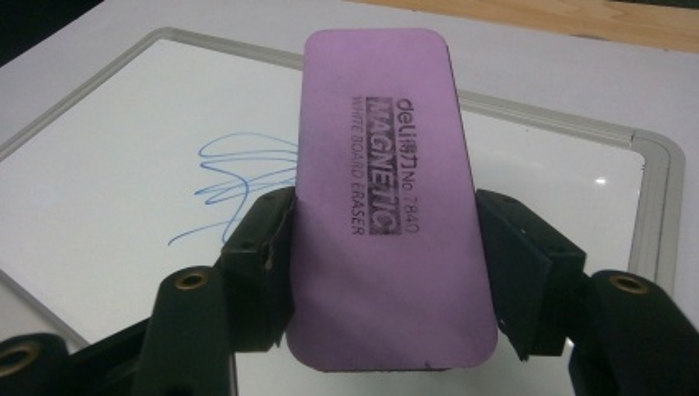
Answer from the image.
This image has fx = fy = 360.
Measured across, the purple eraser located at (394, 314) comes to 4.6cm.
